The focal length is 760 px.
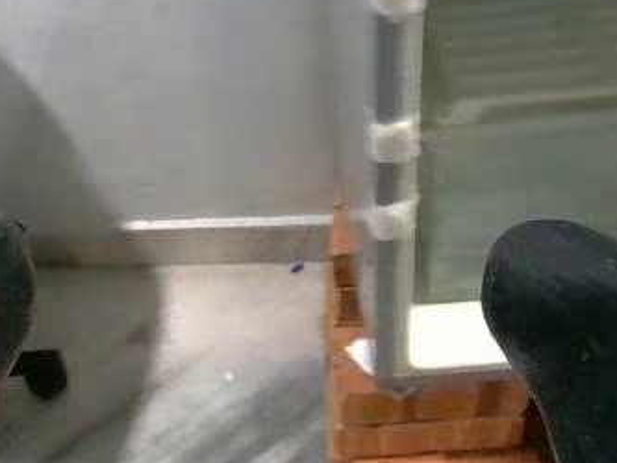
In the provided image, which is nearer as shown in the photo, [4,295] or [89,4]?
[4,295]

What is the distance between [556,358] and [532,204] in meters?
0.697

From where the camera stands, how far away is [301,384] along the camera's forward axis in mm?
1051

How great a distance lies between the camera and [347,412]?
83.7cm

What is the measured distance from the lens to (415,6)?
20.28 inches

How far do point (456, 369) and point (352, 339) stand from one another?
12.4cm

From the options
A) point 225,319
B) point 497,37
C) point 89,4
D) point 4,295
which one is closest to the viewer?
point 4,295

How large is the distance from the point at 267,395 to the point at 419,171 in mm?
459

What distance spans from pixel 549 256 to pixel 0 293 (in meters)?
0.065

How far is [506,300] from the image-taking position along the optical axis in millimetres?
99

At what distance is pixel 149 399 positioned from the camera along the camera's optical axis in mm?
1038

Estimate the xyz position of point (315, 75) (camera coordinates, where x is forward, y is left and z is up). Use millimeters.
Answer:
(1026, -7, 214)

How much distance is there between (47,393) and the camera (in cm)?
103.4

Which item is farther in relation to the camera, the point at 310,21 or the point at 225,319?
the point at 225,319

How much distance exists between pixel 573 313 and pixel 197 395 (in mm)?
999

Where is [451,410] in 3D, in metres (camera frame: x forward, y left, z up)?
(0.852, -0.153, -0.196)

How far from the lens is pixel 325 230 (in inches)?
46.72

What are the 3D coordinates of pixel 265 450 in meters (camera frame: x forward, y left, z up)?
(0.974, 0.058, -0.283)

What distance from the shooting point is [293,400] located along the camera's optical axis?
1030mm

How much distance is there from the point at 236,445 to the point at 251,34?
1.781 feet

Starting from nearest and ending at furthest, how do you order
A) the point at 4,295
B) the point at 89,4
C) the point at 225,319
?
the point at 4,295 < the point at 89,4 < the point at 225,319

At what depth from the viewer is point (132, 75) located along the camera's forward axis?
3.360ft

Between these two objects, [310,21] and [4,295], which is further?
[310,21]
